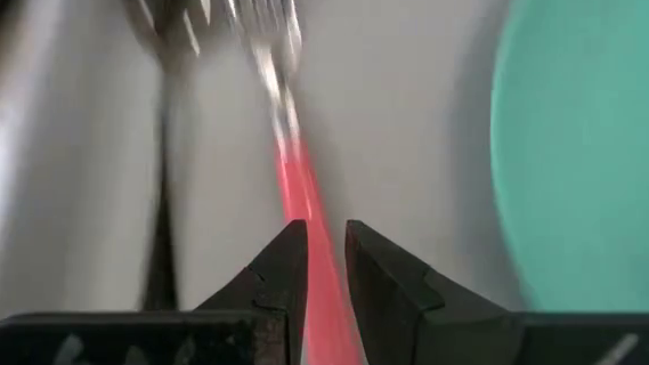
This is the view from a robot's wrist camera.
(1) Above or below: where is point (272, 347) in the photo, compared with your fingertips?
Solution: below
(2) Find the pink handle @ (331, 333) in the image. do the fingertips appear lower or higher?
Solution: higher
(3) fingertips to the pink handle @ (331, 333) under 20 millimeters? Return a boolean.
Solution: false
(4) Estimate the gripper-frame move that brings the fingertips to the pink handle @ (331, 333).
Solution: right 4 millimeters; down 50 millimeters; forward 13 millimeters
